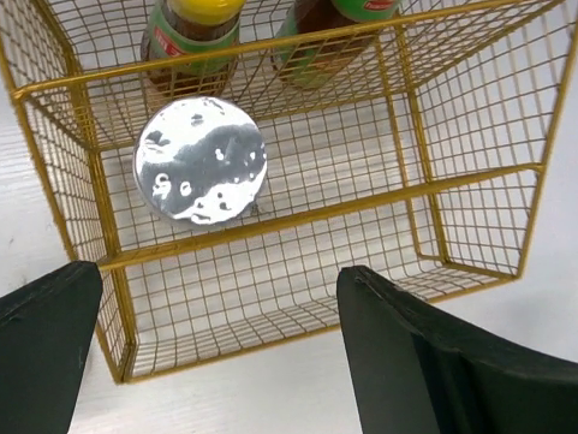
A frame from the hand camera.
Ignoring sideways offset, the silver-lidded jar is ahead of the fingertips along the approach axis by 6.4 cm.
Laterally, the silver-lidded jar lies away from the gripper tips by 0.9 cm to the left.
